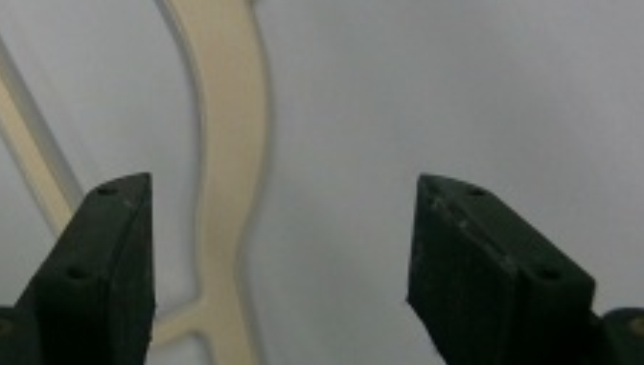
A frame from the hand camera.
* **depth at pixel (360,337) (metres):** 0.183
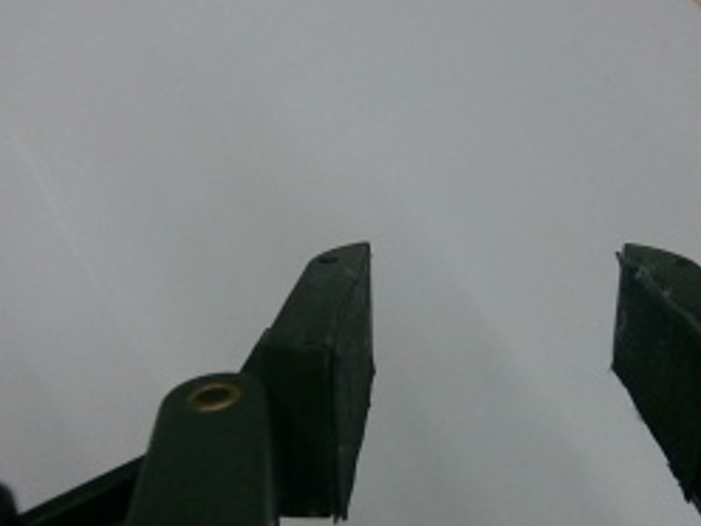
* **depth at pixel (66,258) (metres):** 0.207
